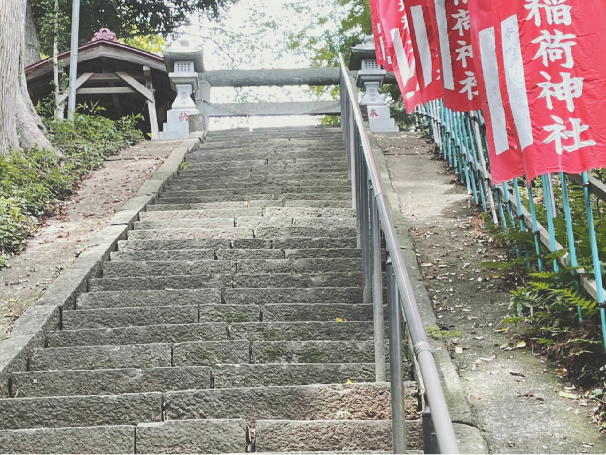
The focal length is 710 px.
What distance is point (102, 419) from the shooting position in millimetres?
3534

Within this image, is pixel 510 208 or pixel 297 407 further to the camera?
pixel 510 208

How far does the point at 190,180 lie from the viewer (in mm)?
8483

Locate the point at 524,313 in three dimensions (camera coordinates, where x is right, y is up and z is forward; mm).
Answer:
(1321, -511, 4307)

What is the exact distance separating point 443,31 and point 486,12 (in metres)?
1.38

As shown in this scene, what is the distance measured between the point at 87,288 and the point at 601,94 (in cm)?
375

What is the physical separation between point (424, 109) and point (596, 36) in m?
6.80

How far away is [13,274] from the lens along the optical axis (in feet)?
18.6

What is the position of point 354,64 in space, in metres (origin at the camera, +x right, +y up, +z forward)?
(0.82, 2.61, 11.43)

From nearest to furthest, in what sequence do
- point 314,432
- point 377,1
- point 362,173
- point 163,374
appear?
point 314,432 → point 163,374 → point 362,173 → point 377,1

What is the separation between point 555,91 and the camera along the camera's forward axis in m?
3.34

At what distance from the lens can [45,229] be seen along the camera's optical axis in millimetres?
7049

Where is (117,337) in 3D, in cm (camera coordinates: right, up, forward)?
(-117, -69, 444)

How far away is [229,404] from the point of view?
357cm

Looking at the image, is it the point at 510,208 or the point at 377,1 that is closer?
the point at 510,208

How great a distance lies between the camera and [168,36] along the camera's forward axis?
64.0 ft

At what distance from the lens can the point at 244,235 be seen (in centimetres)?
629

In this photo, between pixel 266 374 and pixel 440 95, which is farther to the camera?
pixel 440 95

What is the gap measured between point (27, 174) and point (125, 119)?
3.98m

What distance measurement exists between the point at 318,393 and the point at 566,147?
166cm

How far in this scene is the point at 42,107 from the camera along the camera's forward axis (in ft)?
48.5

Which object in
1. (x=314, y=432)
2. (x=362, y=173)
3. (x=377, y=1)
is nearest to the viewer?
(x=314, y=432)

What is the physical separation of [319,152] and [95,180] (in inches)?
117
